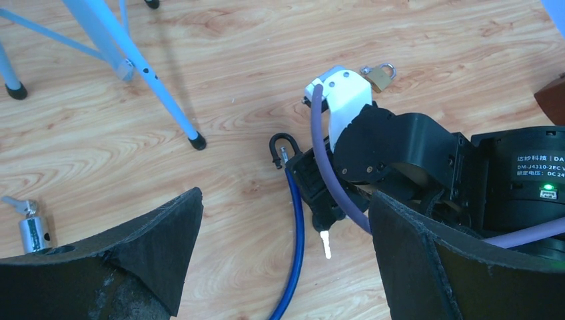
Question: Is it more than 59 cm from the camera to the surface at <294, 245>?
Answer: no

